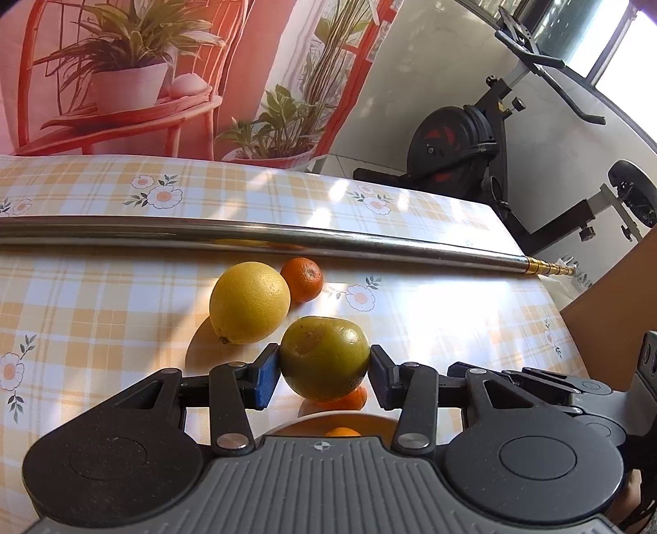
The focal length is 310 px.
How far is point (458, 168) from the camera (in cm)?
105.7
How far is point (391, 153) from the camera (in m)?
1.441
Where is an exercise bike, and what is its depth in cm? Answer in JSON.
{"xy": [457, 150], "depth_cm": 105.0}
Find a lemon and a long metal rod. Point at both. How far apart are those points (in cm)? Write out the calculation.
Lemon: pixel (249, 299), depth ≈ 19.5 cm
Long metal rod: pixel (117, 230), depth ≈ 21.3 cm
Gap across the image ≈ 13.4 cm
Depth gap = 21.3 - 19.5 = 1.8 cm
Distance = √(gap across the image² + depth gap²) = √(13.4² + 1.8²) = 13.5 cm
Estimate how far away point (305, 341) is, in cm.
12.7
